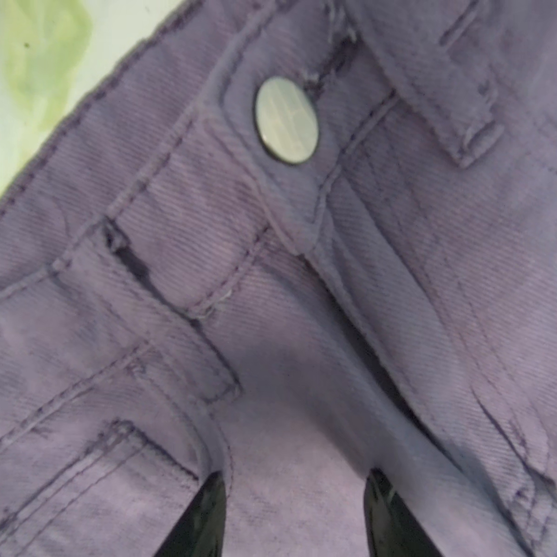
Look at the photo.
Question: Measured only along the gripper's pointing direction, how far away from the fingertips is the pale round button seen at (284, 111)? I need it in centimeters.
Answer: 2.2 cm.

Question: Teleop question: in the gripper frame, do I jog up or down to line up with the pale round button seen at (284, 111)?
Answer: Up.

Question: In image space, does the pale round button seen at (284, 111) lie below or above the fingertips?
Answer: Above.

